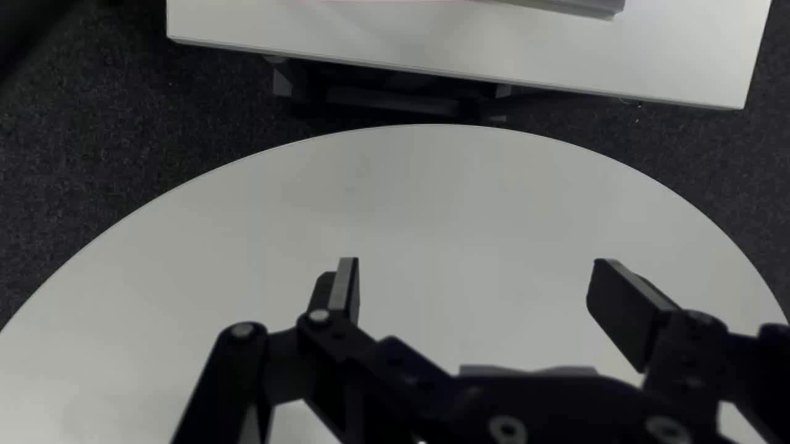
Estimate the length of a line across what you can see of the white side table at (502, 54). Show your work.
Physical span ≈ 52.2 cm
Edges: (268, 54), (757, 54)
Span in the image = 757 - 268 = 489 px
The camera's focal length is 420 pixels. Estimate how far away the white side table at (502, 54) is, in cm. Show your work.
Depth = focal length * physical span / span in the image = 420 * 52.2 / 489 = 44.8 cm
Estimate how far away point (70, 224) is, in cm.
110.5
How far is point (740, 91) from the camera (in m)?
0.470
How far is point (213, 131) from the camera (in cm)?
109.7
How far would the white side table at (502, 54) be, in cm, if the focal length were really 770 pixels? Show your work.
Depth = focal length * physical span / span in the image = 770 * 52.2 / 489 = 82.2 cm
